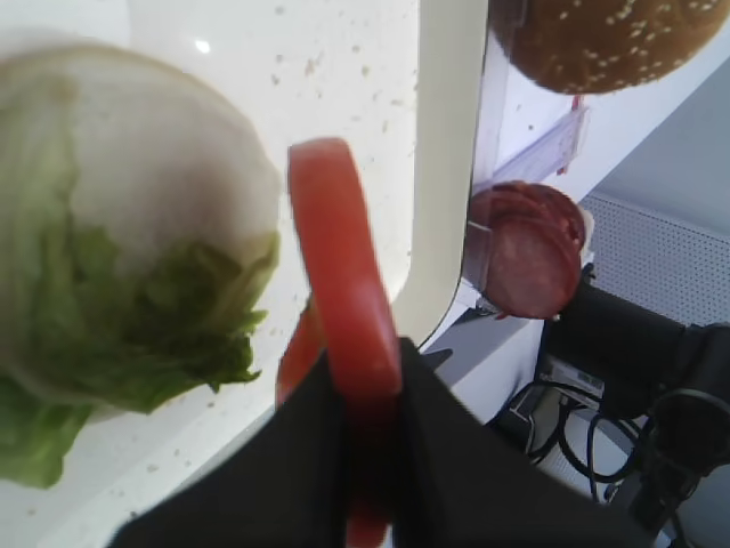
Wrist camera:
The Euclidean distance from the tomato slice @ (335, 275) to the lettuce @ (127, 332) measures 0.06 m.
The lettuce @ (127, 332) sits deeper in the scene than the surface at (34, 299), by 0.02 m.
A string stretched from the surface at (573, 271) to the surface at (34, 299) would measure 0.21 m.
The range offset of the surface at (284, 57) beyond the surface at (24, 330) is 0.07 m.
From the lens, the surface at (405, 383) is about 0.09 m away.
